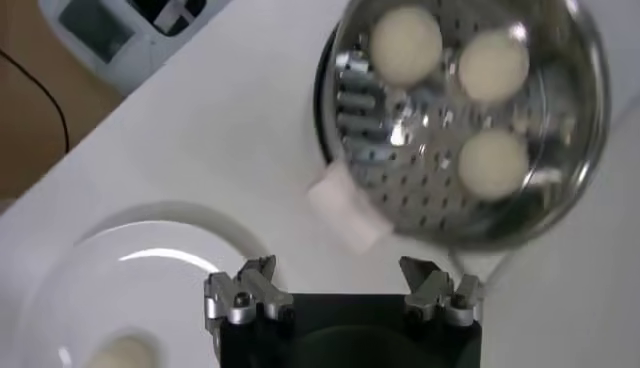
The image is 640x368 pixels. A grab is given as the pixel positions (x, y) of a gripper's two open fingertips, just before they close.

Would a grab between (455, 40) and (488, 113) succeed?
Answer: No

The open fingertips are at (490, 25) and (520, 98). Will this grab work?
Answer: No

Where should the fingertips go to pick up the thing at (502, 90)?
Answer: [[473, 32], [501, 107]]

